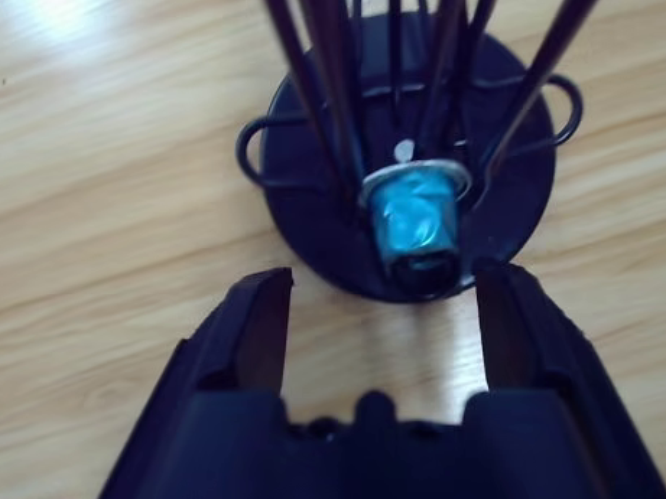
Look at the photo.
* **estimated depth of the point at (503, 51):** 17cm.
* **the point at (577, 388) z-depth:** 7cm.
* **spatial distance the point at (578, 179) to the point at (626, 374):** 8cm.
